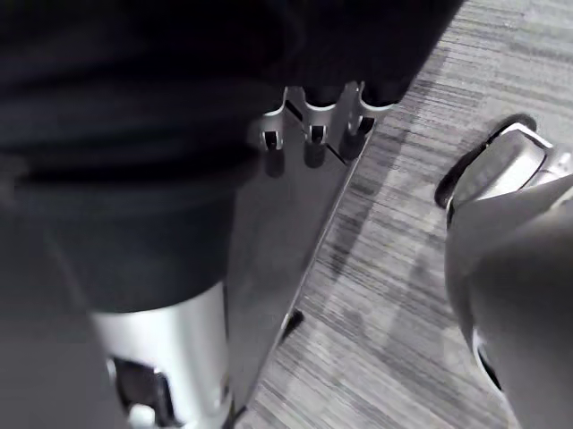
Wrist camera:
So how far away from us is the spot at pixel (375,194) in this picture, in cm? 60.2 cm.
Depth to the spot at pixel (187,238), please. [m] 0.062 m.
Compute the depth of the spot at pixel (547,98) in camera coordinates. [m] 0.469 m.
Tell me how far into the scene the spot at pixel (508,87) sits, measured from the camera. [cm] 49.5 cm.
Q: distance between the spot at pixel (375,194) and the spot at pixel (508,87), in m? 0.301 m.
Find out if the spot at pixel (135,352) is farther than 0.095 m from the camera No.
